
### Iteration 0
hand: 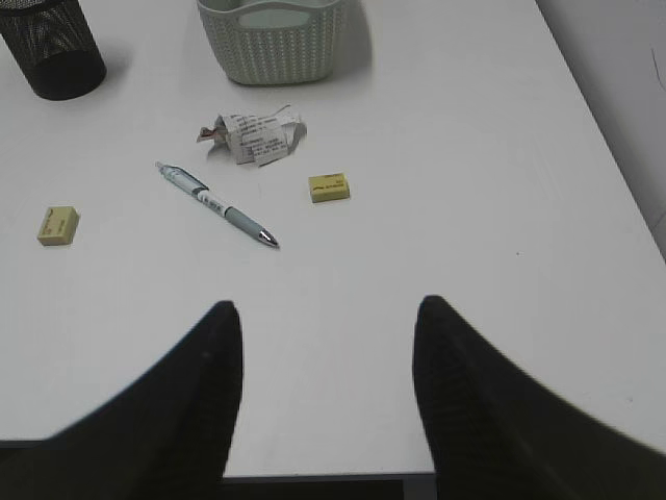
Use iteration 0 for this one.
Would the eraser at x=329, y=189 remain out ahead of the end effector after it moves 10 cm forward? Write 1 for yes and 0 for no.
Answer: 1

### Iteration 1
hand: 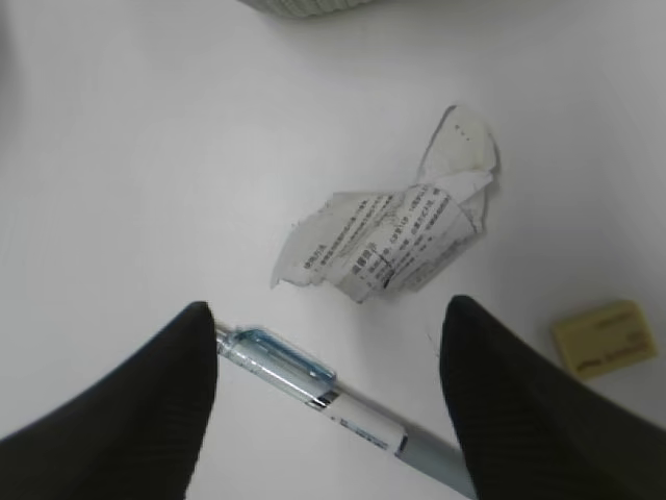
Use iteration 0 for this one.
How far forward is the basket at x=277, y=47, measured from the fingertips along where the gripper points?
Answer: 42.3 cm
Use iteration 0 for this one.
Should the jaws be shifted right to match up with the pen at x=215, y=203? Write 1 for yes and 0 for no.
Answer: 0
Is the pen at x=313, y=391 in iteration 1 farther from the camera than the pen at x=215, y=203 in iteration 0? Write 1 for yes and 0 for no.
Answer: 0
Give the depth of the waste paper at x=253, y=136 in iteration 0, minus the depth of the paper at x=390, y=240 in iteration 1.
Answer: 28.5 cm
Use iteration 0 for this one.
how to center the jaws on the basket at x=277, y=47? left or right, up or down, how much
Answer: Left 4.2 cm and up 3.0 cm
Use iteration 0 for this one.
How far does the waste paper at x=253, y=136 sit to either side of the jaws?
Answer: Left 6.1 cm
